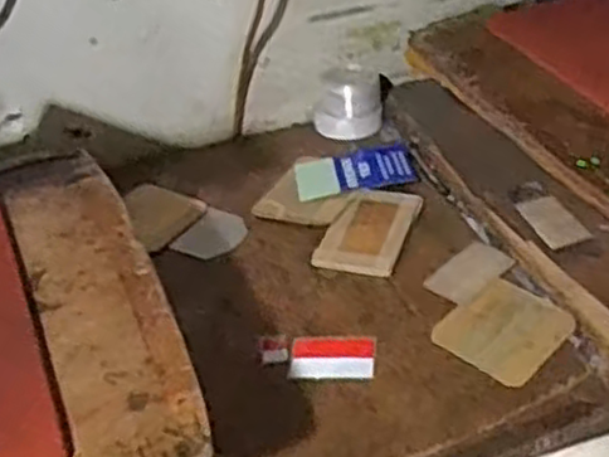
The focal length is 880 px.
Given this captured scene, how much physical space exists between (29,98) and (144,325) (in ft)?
1.704

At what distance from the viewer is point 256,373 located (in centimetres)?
85.3

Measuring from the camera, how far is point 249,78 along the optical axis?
1191 millimetres

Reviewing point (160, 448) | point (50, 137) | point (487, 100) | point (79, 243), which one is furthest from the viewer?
point (50, 137)

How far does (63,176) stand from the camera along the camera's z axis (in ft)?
2.849

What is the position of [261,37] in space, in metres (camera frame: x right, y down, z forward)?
(-0.056, -0.251, 1.152)

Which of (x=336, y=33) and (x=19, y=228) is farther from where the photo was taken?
(x=336, y=33)

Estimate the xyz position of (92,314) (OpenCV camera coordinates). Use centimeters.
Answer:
(-16.7, 6.7, 71.5)

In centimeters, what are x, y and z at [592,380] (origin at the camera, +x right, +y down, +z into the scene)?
(27.3, 14.5, 82.1)

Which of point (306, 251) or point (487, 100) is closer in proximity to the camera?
point (487, 100)

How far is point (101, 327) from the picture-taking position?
700 mm

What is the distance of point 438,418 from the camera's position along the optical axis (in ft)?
2.638

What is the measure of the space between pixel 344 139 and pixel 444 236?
264mm

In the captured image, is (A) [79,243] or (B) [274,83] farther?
(B) [274,83]

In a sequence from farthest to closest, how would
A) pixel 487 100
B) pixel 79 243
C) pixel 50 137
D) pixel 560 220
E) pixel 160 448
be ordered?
pixel 50 137 → pixel 560 220 → pixel 487 100 → pixel 79 243 → pixel 160 448

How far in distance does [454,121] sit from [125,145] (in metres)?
0.434

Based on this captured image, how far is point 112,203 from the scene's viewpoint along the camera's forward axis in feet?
2.700

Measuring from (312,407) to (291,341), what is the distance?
0.082 metres

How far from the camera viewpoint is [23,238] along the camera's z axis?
794 mm

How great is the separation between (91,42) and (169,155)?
0.179 metres

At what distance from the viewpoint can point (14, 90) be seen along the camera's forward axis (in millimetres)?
1095

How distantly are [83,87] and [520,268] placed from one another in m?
0.584

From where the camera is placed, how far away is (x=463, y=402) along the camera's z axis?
81.4cm
